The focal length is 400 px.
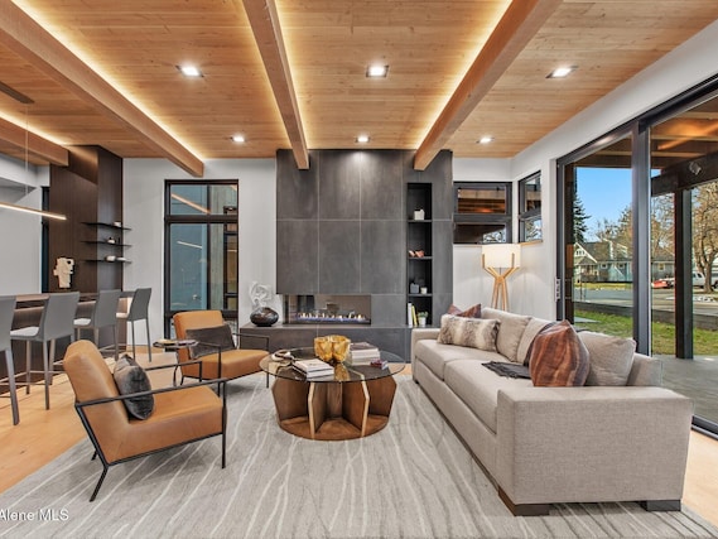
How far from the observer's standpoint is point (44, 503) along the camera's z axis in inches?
77.9

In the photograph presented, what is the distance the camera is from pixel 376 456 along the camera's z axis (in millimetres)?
2546

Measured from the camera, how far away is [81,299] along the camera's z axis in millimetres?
4903

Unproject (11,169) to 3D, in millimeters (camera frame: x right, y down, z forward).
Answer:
(-5231, -1500, 5810)

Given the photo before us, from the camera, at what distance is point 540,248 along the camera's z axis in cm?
535

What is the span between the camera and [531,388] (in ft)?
7.08

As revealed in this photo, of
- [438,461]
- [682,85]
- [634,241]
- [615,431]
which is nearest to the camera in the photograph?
[615,431]

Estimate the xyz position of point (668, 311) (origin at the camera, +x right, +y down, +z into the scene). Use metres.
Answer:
(2.56, 0.35, 3.43)

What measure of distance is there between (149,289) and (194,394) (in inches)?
130

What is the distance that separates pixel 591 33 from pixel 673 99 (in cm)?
96

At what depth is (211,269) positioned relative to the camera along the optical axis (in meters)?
6.19

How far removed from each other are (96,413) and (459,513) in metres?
1.90

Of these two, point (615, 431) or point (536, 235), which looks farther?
point (536, 235)

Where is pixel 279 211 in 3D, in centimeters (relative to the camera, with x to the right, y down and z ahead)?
(-110, -80, 547)

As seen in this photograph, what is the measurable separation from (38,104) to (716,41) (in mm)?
5904

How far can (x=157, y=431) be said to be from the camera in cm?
216

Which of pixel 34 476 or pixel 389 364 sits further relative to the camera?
pixel 389 364

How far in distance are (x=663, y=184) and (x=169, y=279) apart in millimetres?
6167

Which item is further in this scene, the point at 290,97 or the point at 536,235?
the point at 536,235

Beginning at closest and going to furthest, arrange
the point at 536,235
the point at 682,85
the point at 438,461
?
the point at 438,461 → the point at 682,85 → the point at 536,235

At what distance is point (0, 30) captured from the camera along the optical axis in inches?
93.0

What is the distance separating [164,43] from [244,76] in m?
0.70

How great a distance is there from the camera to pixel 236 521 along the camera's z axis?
1.86 metres
